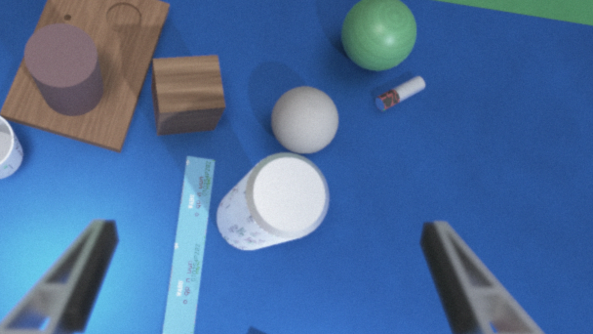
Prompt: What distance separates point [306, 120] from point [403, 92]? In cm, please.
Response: Around 12 cm

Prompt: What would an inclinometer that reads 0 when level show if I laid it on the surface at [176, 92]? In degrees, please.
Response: Around 0 degrees

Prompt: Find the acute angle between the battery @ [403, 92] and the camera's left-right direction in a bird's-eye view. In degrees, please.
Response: Around 31 degrees

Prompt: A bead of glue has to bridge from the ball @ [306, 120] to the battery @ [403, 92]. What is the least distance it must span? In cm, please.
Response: Around 6 cm

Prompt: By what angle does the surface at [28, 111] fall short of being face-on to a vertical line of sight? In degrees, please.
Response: Around 0 degrees

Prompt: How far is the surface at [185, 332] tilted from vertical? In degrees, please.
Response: Around 90 degrees

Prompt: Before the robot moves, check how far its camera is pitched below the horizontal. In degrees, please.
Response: Around 70 degrees

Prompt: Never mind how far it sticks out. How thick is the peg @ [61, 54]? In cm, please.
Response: Around 5 cm

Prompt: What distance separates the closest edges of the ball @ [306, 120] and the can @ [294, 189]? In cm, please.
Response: Around 4 cm

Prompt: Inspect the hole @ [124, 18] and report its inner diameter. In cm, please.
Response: Around 3 cm

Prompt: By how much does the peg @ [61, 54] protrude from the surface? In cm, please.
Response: Around 7 cm

